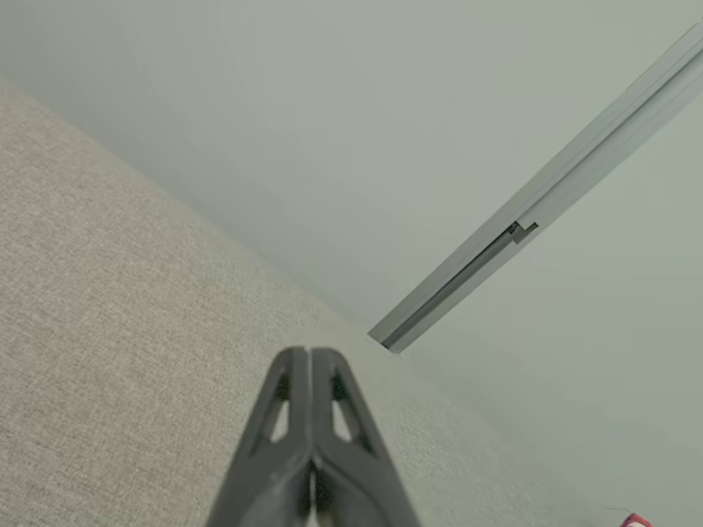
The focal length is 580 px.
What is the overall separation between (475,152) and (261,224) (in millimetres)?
269

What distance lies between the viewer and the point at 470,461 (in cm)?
41.5

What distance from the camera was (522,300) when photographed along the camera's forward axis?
2.618 feet

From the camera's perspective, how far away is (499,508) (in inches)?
15.30

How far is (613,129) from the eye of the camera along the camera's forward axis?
2.304 feet

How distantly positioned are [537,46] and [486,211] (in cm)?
19.0

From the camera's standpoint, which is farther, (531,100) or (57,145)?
(531,100)

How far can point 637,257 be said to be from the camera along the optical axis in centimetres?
77.5

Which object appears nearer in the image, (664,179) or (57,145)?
(57,145)

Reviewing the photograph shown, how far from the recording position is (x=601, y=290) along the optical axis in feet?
2.608

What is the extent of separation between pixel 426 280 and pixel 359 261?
93 millimetres

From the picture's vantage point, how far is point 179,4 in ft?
2.002

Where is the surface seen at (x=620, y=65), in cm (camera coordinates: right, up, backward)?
(29.6, 21.6, -67.0)

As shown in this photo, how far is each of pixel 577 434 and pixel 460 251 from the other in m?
0.383

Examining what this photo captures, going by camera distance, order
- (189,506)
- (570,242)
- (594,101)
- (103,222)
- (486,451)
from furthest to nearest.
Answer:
(570,242) > (594,101) > (486,451) > (103,222) > (189,506)

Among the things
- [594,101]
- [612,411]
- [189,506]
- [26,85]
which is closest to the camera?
[189,506]

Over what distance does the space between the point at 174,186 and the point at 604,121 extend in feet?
1.657

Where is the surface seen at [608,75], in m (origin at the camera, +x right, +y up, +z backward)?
(0.285, 0.207, -0.673)

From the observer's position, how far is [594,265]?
0.778 meters

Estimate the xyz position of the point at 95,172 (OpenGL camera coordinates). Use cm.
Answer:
(-16.3, 5.8, -37.0)

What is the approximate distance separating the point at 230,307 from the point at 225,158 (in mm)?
378

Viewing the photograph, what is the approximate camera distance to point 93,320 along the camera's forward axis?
0.818 ft

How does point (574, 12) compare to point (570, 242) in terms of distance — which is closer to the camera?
point (574, 12)
